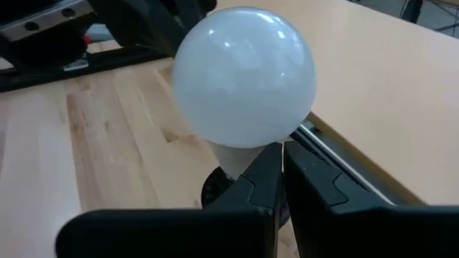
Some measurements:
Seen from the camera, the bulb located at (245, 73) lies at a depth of 97 millimetres.
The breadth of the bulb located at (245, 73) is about 56 millimetres.
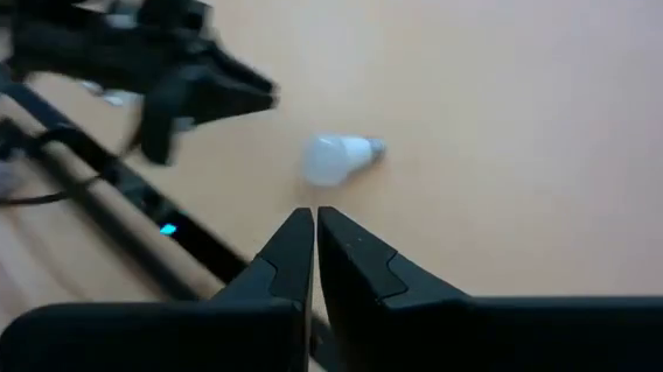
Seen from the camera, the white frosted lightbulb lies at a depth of 407 millimetres.
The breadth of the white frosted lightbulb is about 53 millimetres.
